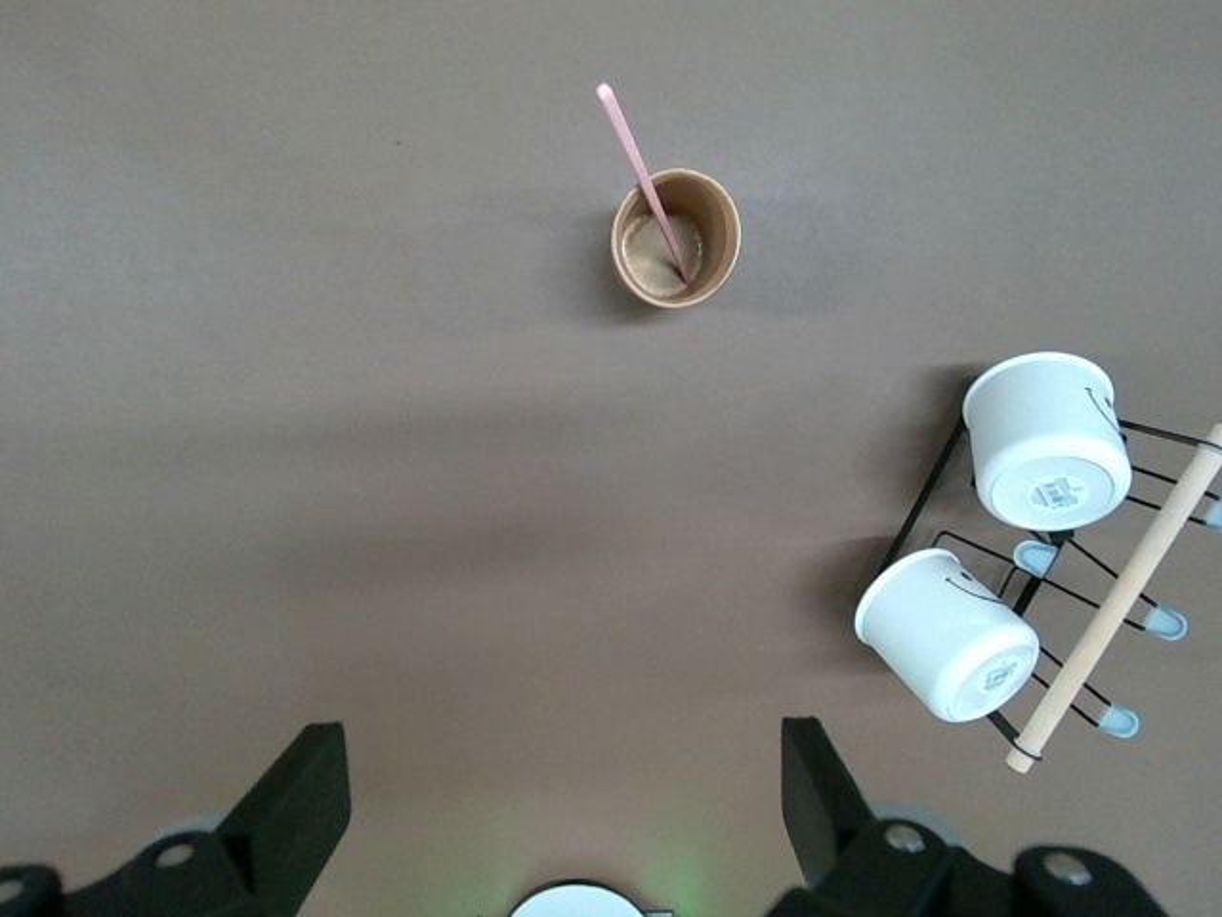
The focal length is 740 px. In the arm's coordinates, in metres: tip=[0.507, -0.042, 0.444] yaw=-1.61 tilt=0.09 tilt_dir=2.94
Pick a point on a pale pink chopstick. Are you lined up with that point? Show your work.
Pale pink chopstick: pixel (631, 148)
Where the gripper would land: (604, 422)
Gap right in the image: about 0.020 m
Gap up in the image: about 0.176 m
Image right, in the arm's axes = (cos(yaw), sin(yaw)) = (cos(-1.61), sin(-1.61)) = (-0.039, -0.999)
Image up, in the arm's axes = (-sin(yaw), cos(yaw)) = (0.999, -0.039)
Move = gap right * image right + gap up * image up = 0.020 * (-0.039, -0.999) + 0.176 * (0.999, -0.039) = (0.175, -0.027) m
New position = tip + move = (0.507, -0.042) + (0.175, -0.027) = (0.682, -0.069) m
Length of the move = sqrt(0.175^2 + (-0.027)^2) = 0.177 m
Lined up (within 0.02 m)? 0.177 >= 0.02, so no
